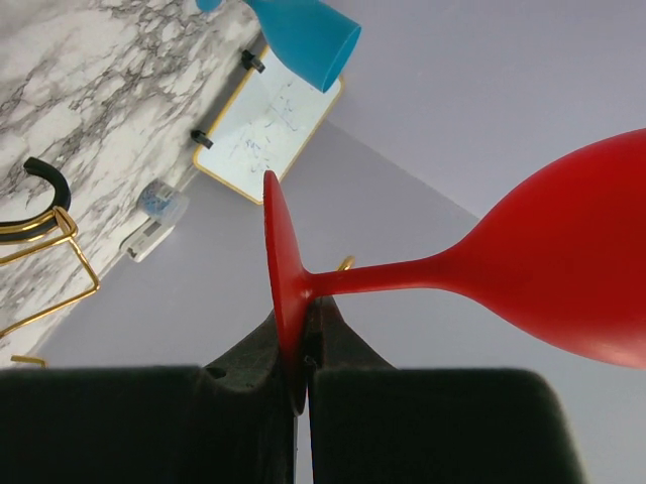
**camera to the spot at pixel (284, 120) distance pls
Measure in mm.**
734 mm

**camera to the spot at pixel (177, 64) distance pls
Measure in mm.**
468 mm

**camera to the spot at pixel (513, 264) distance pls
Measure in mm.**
115 mm

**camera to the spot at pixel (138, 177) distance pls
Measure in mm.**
561 mm

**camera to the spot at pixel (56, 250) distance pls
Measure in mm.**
475 mm

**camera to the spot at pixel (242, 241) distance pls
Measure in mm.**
772 mm

